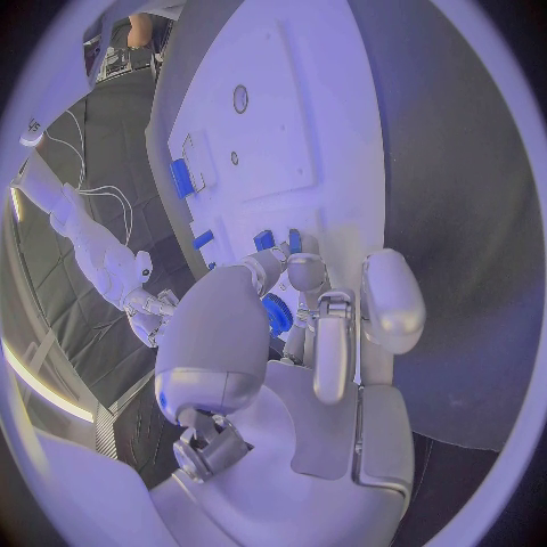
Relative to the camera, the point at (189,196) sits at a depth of 300 mm.
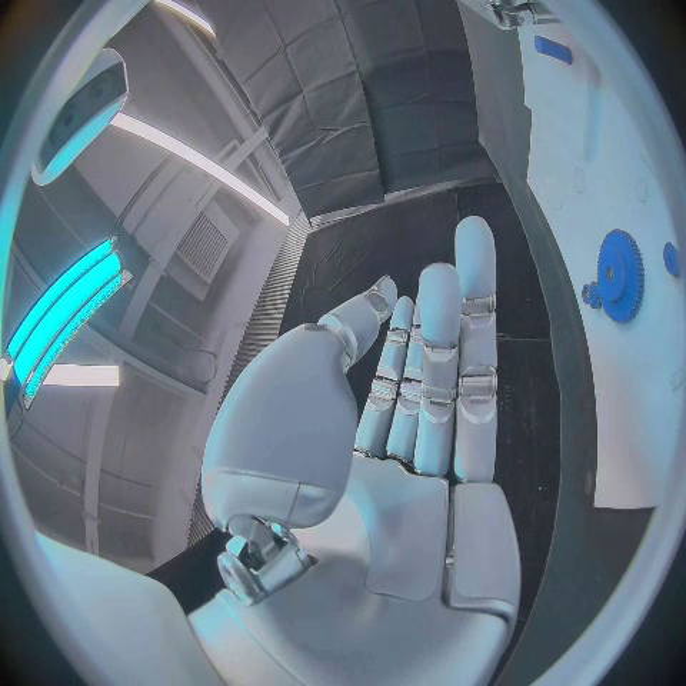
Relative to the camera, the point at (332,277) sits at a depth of 1031 mm.
